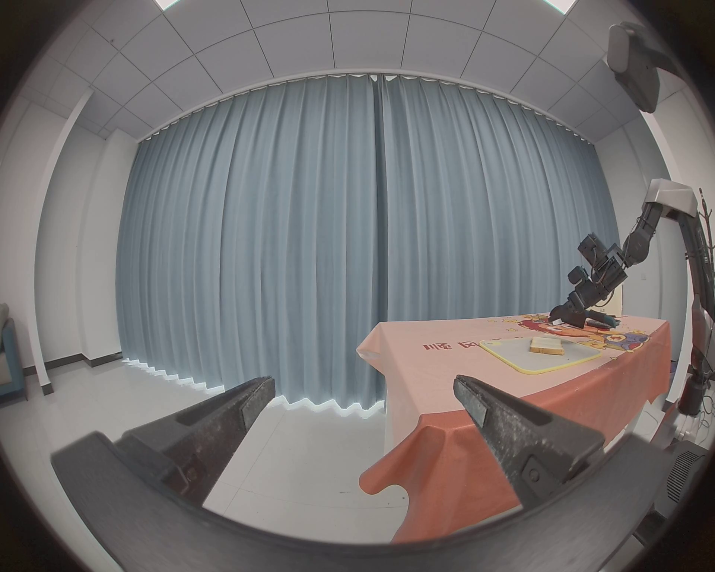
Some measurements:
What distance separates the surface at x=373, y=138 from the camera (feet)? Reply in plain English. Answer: Judging by eye, the surface at x=373, y=138 is 4.0 ft from the camera.
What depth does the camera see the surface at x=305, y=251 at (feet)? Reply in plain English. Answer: From the viewpoint of this photo, the surface at x=305, y=251 is 4.2 ft away.
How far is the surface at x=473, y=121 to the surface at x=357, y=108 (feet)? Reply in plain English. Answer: Straight-line distance, the surface at x=473, y=121 to the surface at x=357, y=108: 3.2 ft.
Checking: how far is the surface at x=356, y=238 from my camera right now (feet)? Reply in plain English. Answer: The estimated depth of the surface at x=356, y=238 from the camera is 4.1 ft.
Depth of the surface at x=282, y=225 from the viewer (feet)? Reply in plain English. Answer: The depth at the surface at x=282, y=225 is 4.2 ft.
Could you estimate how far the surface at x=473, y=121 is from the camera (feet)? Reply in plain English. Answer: The z-distance from the camera to the surface at x=473, y=121 is 3.8 ft.
